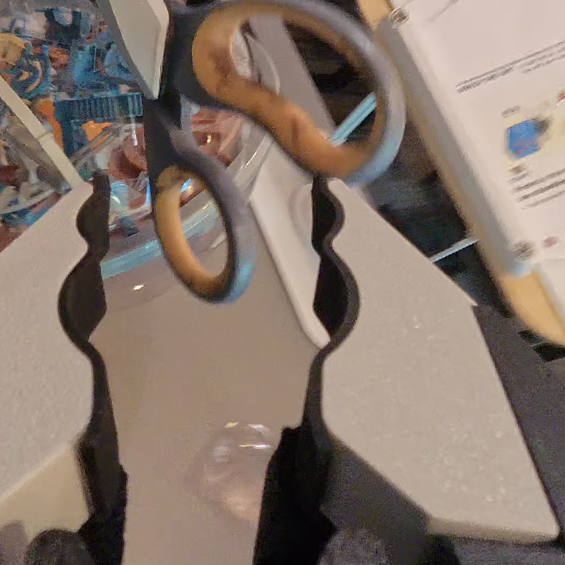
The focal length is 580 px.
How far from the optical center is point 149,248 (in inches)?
9.33

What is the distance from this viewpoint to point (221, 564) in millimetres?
364

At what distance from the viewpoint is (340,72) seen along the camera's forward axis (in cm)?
226.1

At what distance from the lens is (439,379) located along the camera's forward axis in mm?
84

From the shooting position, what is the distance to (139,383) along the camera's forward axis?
0.368m

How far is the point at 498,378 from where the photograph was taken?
85 mm

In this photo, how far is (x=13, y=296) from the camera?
0.289ft

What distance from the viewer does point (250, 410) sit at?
16.60 inches

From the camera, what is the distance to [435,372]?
3.34 inches
